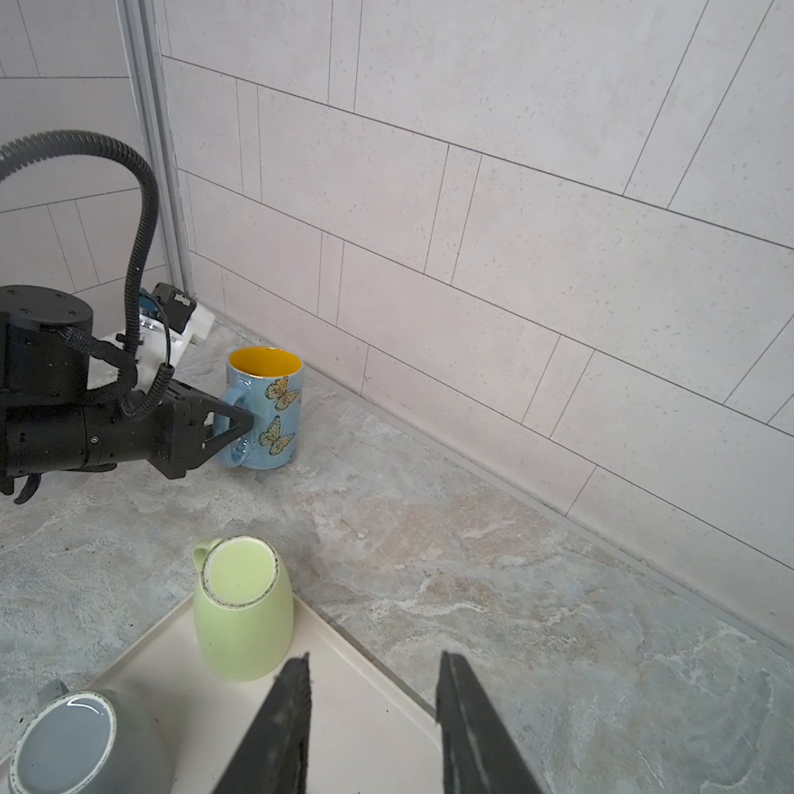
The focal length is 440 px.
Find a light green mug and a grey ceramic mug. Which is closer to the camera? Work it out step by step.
Light green mug: pixel (243, 599), depth: about 32.4 cm
Grey ceramic mug: pixel (88, 748), depth: about 25.3 cm
Depths: 25.3 < 32.4
Closer: grey ceramic mug
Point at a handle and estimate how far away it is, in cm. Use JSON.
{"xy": [239, 398], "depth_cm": 47.1}
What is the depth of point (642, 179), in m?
0.379
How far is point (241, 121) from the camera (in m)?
0.591
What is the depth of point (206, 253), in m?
0.763
